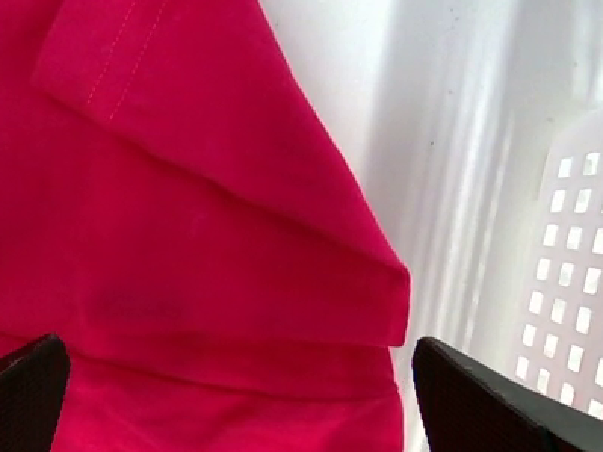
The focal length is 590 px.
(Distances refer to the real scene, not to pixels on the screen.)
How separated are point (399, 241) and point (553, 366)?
59mm

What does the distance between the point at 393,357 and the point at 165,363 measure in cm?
7.6

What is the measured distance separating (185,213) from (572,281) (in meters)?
0.110

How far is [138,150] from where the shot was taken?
0.540ft

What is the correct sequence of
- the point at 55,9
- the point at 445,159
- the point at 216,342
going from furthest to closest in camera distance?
1. the point at 445,159
2. the point at 216,342
3. the point at 55,9

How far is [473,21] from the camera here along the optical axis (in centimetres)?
19.7

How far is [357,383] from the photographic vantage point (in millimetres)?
186

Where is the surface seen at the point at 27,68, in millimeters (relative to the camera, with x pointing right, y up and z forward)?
(-73, 42, 155)

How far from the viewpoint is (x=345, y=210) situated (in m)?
0.173

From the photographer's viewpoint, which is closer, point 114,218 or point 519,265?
point 114,218

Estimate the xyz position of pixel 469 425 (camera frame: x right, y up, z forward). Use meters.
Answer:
(0.032, -0.038, 0.114)

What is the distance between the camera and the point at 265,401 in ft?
0.593

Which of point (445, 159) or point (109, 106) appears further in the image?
point (445, 159)

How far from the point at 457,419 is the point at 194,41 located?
4.58 inches

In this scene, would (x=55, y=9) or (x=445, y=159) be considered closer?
(x=55, y=9)

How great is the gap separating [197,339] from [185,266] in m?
0.022

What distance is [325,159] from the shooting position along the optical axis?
17.0 cm

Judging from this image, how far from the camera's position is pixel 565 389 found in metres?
0.161

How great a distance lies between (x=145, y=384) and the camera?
17.2 cm

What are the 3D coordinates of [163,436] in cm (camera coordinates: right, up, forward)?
(-4.2, -6.4, 17.4)

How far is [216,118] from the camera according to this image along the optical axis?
0.166m

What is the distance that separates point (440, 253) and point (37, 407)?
0.134 meters

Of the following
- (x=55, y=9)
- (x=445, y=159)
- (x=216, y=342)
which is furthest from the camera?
(x=445, y=159)
